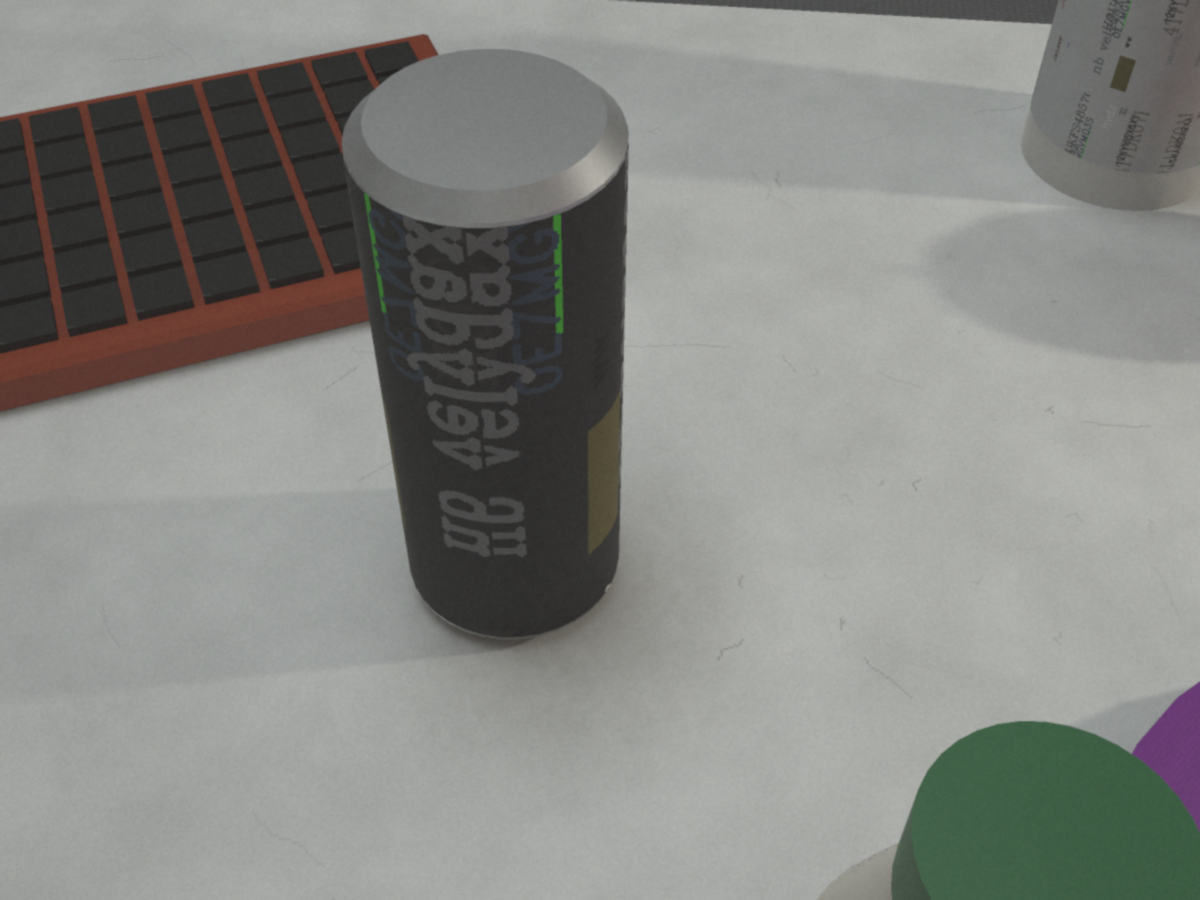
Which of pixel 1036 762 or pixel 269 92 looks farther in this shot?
pixel 269 92

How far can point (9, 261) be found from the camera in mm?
405

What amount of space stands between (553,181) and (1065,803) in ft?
0.46

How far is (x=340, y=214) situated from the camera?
418 millimetres

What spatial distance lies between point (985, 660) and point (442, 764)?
132 mm

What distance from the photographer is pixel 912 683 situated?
1.070 feet

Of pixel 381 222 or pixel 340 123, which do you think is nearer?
pixel 381 222

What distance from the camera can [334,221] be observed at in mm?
416

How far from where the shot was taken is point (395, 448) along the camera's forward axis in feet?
0.98

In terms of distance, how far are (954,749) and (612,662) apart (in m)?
0.19

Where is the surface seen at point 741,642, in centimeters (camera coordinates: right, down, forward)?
(3.5, 4.7, 33.4)

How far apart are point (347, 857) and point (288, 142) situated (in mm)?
243

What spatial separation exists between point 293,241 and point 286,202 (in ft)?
0.06

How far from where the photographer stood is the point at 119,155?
0.44 meters

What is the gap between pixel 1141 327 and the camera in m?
0.41

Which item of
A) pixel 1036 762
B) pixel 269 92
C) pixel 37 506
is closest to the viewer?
pixel 1036 762

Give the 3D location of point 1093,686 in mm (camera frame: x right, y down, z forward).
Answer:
(118, 56, 326)

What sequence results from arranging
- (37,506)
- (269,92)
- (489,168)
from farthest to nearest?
(269,92) > (37,506) > (489,168)

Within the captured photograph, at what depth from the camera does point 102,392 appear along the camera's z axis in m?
0.39

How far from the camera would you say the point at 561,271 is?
0.25 m

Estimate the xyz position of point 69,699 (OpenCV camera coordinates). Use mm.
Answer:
(-125, 59, 322)

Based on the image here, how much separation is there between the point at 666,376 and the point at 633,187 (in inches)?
3.53

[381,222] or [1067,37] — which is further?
[1067,37]
